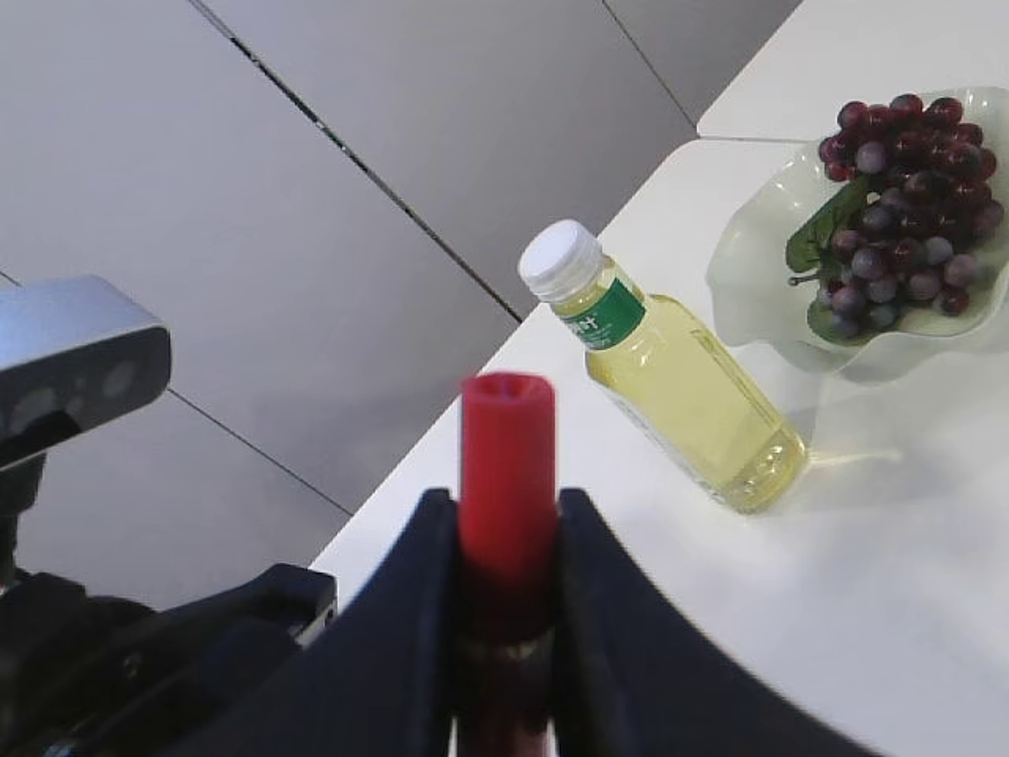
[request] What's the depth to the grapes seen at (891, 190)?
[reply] Estimated at 46.7 centimetres.
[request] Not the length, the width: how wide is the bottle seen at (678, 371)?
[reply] Maybe 6.2 centimetres.
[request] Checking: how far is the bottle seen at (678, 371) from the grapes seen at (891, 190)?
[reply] Approximately 18.5 centimetres.
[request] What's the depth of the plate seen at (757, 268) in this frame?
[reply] It's about 54.1 centimetres away.
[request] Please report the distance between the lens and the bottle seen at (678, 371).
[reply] 40.8 centimetres.
